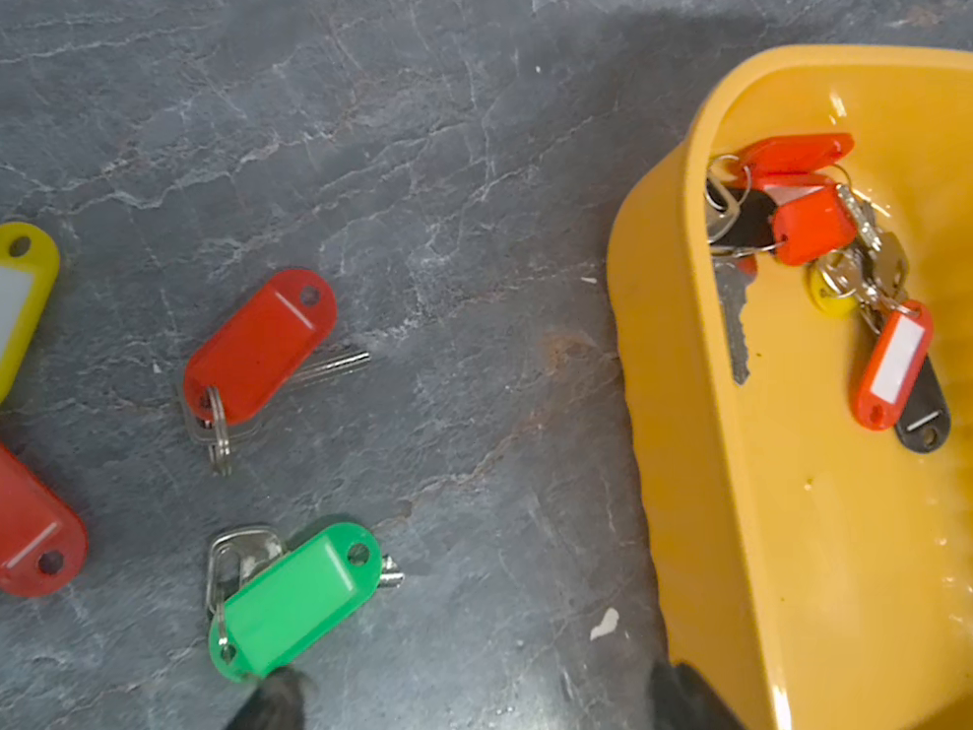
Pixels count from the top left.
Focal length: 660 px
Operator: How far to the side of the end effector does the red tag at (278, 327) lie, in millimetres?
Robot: Left: 57mm.
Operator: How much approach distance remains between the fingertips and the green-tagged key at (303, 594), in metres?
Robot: Around 0.066m.
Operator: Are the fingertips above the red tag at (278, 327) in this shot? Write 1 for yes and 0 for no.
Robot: 0.
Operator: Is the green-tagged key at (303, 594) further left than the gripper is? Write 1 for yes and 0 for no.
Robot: 1
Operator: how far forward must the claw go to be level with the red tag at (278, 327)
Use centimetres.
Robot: Around 10.5cm.
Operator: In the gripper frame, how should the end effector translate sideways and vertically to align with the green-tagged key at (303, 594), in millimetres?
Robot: Left: 48mm; down: 55mm.
